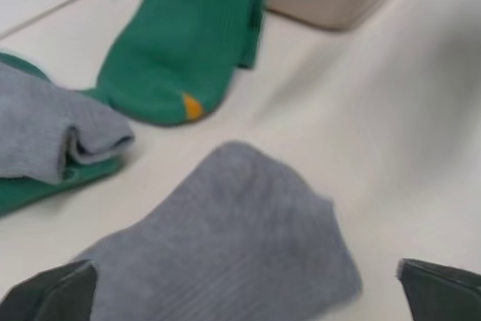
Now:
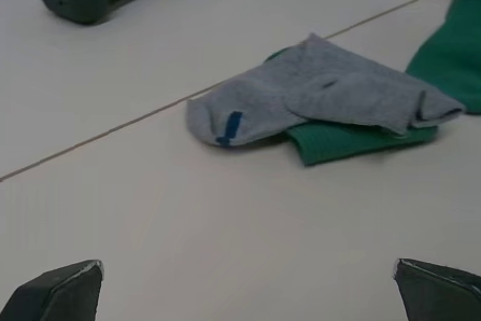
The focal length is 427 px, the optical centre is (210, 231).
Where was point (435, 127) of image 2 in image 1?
[112, 158]
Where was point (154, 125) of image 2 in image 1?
out of view
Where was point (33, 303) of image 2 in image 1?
on the gripper
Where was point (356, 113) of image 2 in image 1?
out of view
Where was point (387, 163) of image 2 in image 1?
[62, 211]
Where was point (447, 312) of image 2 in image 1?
on the gripper
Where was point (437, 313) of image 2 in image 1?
on the gripper
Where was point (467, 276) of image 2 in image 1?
on the gripper
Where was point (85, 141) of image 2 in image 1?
out of view
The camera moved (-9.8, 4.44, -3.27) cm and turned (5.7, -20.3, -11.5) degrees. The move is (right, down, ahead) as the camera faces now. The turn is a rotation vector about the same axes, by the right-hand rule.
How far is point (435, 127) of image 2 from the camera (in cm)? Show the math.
Match in image 1: (112, 158)
Lens distortion: small
Corrected for the turn = (112, 158) rotated by (-5.7, 20.3, 11.5) degrees = (277, 199)
Parallax in x = 277 - 435 = -158 px
Pixels from centre = 277 - 210 = 67 px
Depth = (focal length * move right - pixels from centre * move ahead) / parallax = (427 * (-9.8) - 67 * (-3.27)) / (-158) = (-4184.6 - (-219.09)) / (-158) = -3965.51 / (-158) = 25.1 cm
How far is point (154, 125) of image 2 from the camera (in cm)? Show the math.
Match in image 1: out of view, so can't triangulate
Depth by eye: about 30.0 cm
